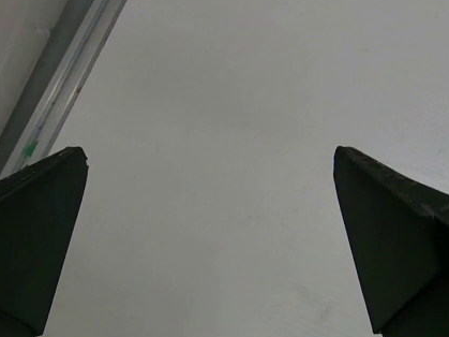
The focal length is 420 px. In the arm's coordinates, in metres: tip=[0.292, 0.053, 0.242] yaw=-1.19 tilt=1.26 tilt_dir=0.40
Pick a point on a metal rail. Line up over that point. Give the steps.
Metal rail: at (95, 17)
Spot straight below the gripper: (234, 224)
Gap right in the image ≈ -0.145 m
Gap up in the image ≈ 0.217 m
Image right, in the arm's axes = (cos(yaw), sin(yaw)) = (cos(-1.19), sin(-1.19)) = (0.372, -0.928)
Image up, in the arm's axes = (-sin(yaw), cos(yaw)) = (0.928, 0.372)
Move = gap right × image right + gap up × image up = -0.145 × (0.372, -0.928) + 0.217 × (0.928, 0.372) = (0.147, 0.215) m
Target = tip + move = (0.292, 0.053) + (0.147, 0.215) = (0.439, 0.268) m
Length of the move = √(0.147² + 0.215²) = 0.260 m
Lined up already (within 0.02 m)? 0.260 ≥ 0.02, so no
